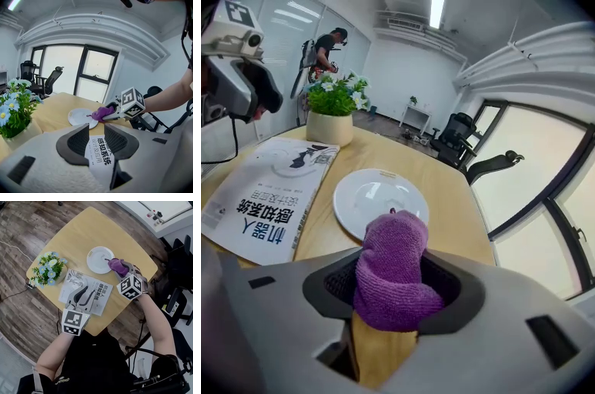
Q: I want to know how far the plate at (x=375, y=201) is from the point at (x=485, y=131). [metres] Roughly is fine. Answer in a sentence.
A: The segment joining the plate at (x=375, y=201) and the point at (x=485, y=131) has a length of 2.8 m.
Q: How much distance separates the camera from the point at (x=465, y=109) in metres? Roughly is fine. Answer in a sentence.
A: From the look of it, the point at (x=465, y=109) is 2.3 m from the camera.
Q: What is the distance between the point at (x=492, y=240) and the point at (x=400, y=119), measured point to point in metres? Roughly is fine. Answer in a sentence.
A: From the point at (x=492, y=240) to the point at (x=400, y=119) it is 4.1 m.
Q: The plate at (x=375, y=201) is how far from the camera in metres? Roughly is fine. Answer in a sentence.
A: Measured from the camera, the plate at (x=375, y=201) is 0.2 m away.
Q: distance the point at (x=465, y=109) and the point at (x=432, y=93)
[metres] Roughly is fine. Answer in a sentence.
A: The distance separating the point at (x=465, y=109) and the point at (x=432, y=93) is roughly 1.2 m.
Q: Give the 3D distance separating the point at (x=416, y=113) and the point at (x=436, y=139). [metres] Roughly is fine. Answer in a sentence.
A: The point at (x=416, y=113) and the point at (x=436, y=139) sit about 2.2 m from each other.
Q: Which object has the greater depth, the point at (x=432, y=93) or the point at (x=436, y=139)? Answer in a sentence.
A: Of the pair the point at (x=432, y=93) and the point at (x=436, y=139), the one farther out is the point at (x=432, y=93).
Q: Check if the point at (x=400, y=119) is closer to camera than the point at (x=485, y=131).
A: No
